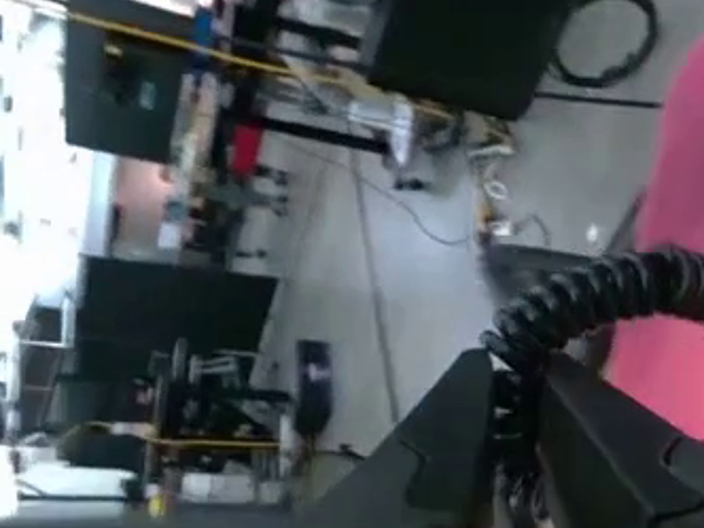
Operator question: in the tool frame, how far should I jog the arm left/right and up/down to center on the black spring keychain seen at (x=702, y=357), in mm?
right by 77 mm and down by 57 mm

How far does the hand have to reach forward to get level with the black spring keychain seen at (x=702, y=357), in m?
roughly 0.120 m

